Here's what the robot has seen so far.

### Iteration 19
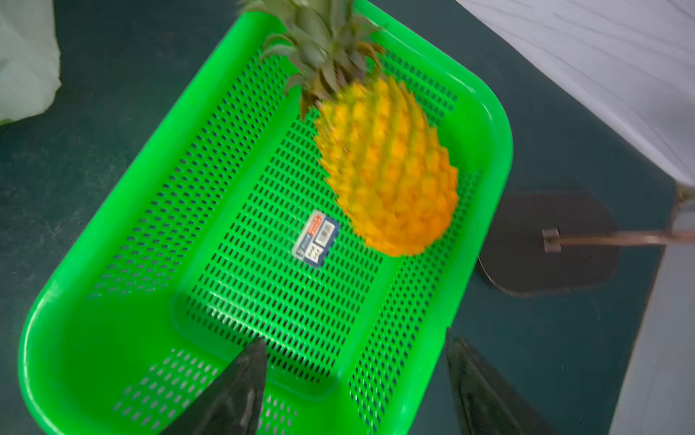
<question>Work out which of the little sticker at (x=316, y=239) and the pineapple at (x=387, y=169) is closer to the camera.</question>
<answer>the pineapple</answer>

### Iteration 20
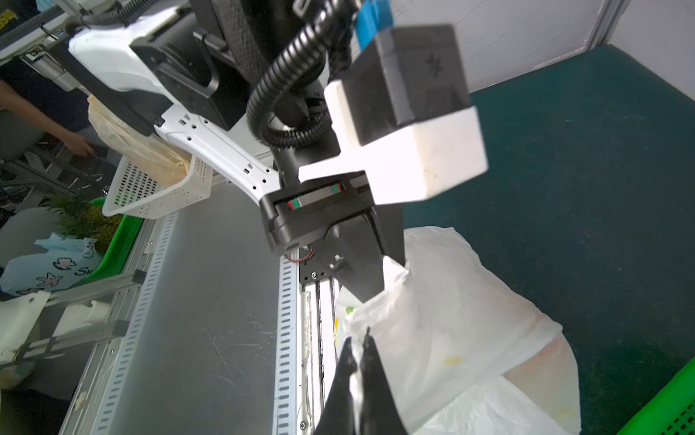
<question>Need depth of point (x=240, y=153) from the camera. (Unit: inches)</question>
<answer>14.6 inches</answer>
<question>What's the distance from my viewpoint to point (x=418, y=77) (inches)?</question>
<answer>2.7 inches</answer>
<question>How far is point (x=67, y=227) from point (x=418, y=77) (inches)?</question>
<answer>57.1 inches</answer>
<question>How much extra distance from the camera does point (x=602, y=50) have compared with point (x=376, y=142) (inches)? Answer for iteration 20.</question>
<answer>20.8 inches</answer>
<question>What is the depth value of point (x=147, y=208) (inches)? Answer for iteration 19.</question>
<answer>7.6 inches</answer>
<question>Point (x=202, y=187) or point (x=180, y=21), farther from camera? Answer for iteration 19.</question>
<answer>point (x=180, y=21)</answer>
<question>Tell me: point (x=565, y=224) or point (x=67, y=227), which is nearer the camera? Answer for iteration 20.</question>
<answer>point (x=565, y=224)</answer>
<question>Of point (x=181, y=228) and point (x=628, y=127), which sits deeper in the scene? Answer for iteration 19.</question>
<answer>point (x=628, y=127)</answer>
